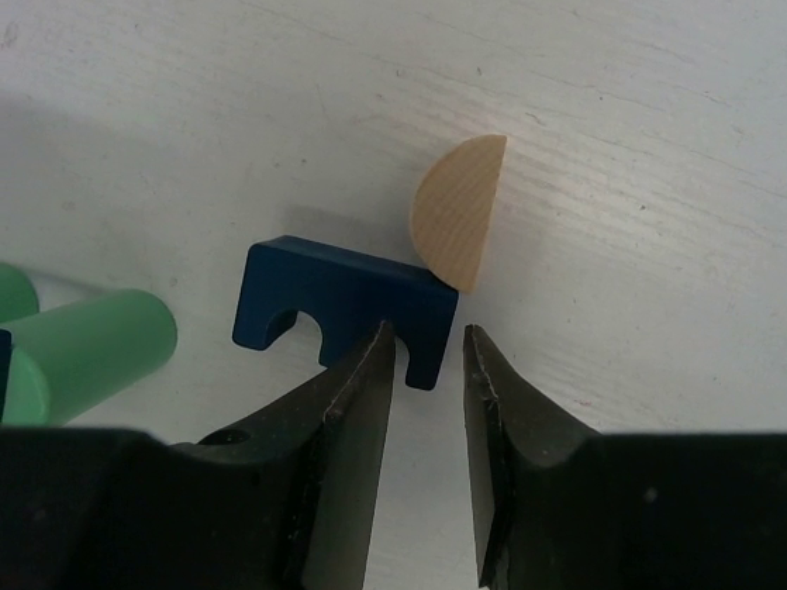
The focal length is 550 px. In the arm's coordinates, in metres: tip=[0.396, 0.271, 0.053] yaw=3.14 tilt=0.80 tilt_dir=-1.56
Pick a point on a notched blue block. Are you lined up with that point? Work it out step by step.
Notched blue block: pixel (348, 290)
Where the gripper would land, going straight down: (428, 338)
Error right in the image ≈ -0.022 m
Error up in the image ≈ 0.014 m
Image right, in the arm's axes = (cos(yaw), sin(yaw)) = (cos(3.14), sin(3.14)) = (-1.000, 0.002)
Image up, in the arm's axes = (-sin(yaw), cos(yaw)) = (-0.002, -1.000)
Move = error right × image right + error up × image up = -0.022 × (-1.000, 0.002) + 0.014 × (-0.002, -1.000) = (0.022, -0.014) m
Goal = tip + move = (0.396, 0.271) + (0.022, -0.014) = (0.418, 0.257) m
Distance to move = √(0.022² + (-0.014)²) = 0.026 m
Lined up (within 0.02 m)? 0.026 ≥ 0.02, so no
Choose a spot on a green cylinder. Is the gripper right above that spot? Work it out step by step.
Green cylinder: pixel (79, 351)
Where the gripper would land, going straight down: (428, 338)
Error right in the image ≈ -0.088 m
Error up in the image ≈ -0.001 m
Image right, in the arm's axes = (cos(yaw), sin(yaw)) = (cos(3.14), sin(3.14)) = (-1.000, 0.002)
Image up, in the arm's axes = (-sin(yaw), cos(yaw)) = (-0.002, -1.000)
Move = error right × image right + error up × image up = -0.088 × (-1.000, 0.002) + (-0.001) × (-0.002, -1.000) = (0.088, 0.001) m
Goal = tip + move = (0.396, 0.271) + (0.088, 0.001) = (0.484, 0.272) m
Distance to move = √(0.088² + 0.001²) = 0.088 m
Lined up (within 0.02 m)? 0.088 ≥ 0.02, so no
